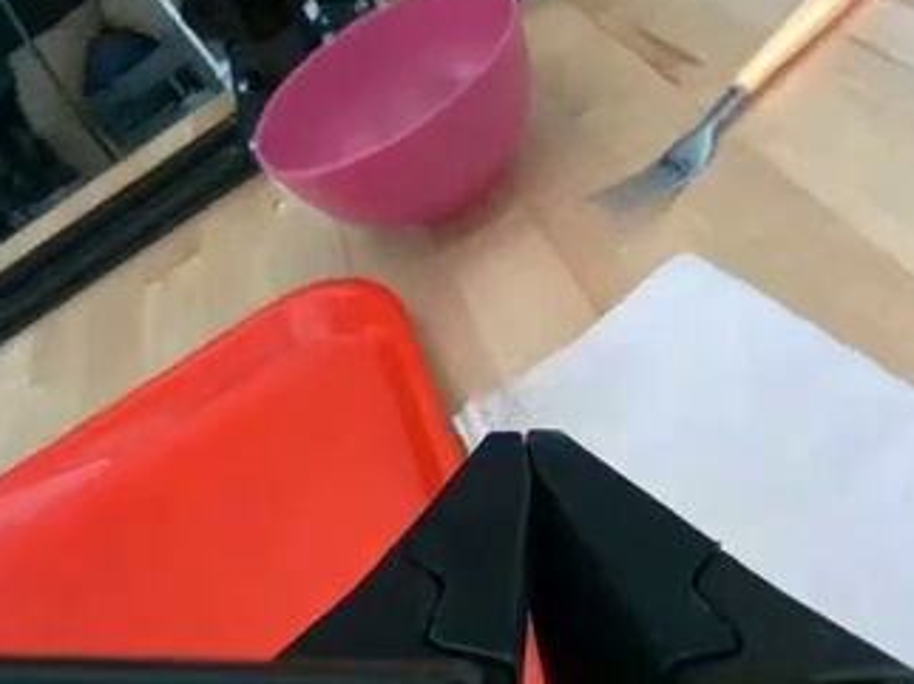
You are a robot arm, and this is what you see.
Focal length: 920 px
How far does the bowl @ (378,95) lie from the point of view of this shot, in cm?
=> 51.9 centimetres
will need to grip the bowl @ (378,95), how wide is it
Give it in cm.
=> 12.8 centimetres
